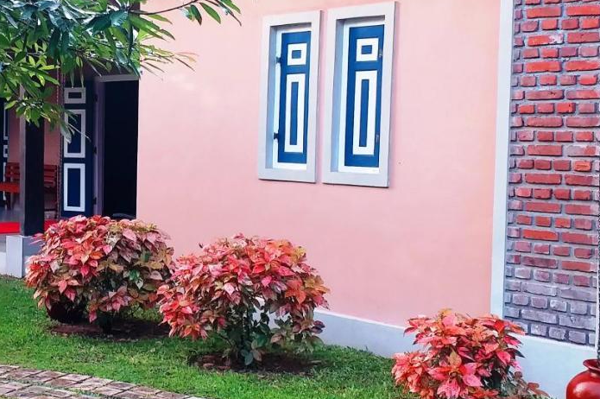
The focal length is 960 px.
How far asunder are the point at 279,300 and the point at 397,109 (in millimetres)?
1786

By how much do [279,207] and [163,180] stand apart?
169cm

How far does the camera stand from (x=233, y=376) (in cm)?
659

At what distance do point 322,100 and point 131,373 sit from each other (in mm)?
2790

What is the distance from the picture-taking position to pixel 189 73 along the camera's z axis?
918cm

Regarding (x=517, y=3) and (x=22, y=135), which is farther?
(x=22, y=135)

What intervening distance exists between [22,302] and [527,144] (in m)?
5.15

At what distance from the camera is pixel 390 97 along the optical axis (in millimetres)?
7438

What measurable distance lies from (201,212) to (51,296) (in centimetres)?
177

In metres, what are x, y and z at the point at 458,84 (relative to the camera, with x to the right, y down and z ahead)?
(1.14, -0.83, 7.03)

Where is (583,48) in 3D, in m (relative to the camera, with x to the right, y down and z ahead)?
(1.77, -0.95, 6.23)

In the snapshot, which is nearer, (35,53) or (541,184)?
(35,53)

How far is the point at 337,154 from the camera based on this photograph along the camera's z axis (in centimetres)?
787

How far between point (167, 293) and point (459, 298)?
83.0 inches

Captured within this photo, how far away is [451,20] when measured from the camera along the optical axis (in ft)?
23.2

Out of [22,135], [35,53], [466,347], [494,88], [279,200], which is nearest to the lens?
[35,53]

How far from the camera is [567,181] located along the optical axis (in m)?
6.31

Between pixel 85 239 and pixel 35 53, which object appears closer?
pixel 35 53

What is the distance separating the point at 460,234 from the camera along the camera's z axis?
7001 mm

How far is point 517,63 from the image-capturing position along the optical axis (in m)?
6.55

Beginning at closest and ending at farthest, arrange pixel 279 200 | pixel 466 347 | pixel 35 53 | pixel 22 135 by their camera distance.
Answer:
pixel 35 53
pixel 466 347
pixel 279 200
pixel 22 135

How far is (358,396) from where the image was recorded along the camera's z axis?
20.3 ft

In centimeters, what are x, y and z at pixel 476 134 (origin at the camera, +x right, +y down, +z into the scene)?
(124, -46, 692)
